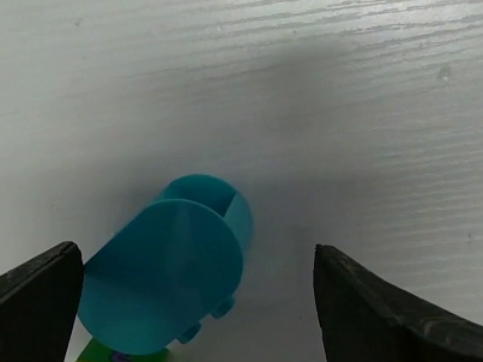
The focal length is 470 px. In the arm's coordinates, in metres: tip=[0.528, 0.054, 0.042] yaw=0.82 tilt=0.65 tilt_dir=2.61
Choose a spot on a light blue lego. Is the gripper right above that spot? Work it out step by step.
Light blue lego: at (169, 270)
Spot straight below the gripper: (195, 255)
Offset right in the picture ≈ -0.006 m
Offset up in the picture ≈ -0.003 m
Picture right, in the arm's axes = (cos(yaw), sin(yaw)) = (cos(0.82), sin(0.82)) = (0.682, 0.731)
Picture up, in the arm's axes = (-sin(yaw), cos(yaw)) = (-0.731, 0.682)
Move = offset right × picture right + offset up × picture up = -0.006 × (0.682, 0.731) + (-0.003) × (-0.731, 0.682) = (-0.002, -0.006) m
New position = tip + move = (0.528, 0.054) + (-0.002, -0.006) = (0.526, 0.048) m
Length of the move = √((-0.002)² + (-0.006)²) = 0.006 m
Lined up (within 0.02 m)? 0.006 < 0.02, so yes
